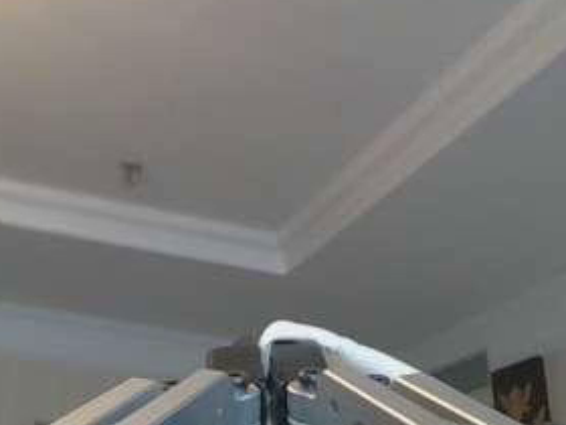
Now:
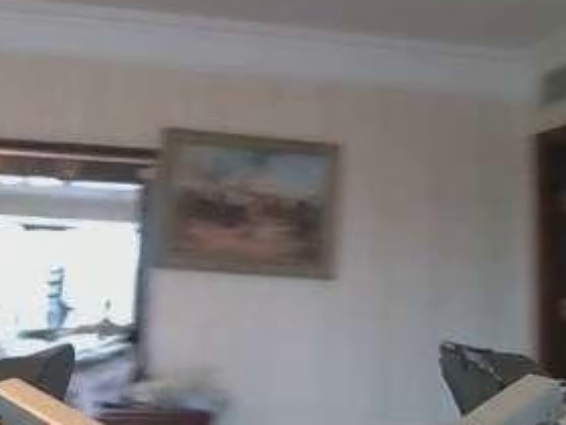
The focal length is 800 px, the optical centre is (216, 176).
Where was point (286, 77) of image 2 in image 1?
[159, 377]
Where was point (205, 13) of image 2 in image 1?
[86, 312]
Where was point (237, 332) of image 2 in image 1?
out of view
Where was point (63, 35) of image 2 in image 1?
out of view
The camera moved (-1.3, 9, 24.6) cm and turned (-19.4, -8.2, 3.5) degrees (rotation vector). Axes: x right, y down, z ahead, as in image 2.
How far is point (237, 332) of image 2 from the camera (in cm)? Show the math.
Match in image 1: out of view, so can't triangulate
Depth by eye ~ 343.0 cm
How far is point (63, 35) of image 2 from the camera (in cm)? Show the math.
Match in image 1: out of view, so can't triangulate
Depth by eye ~ 345.8 cm
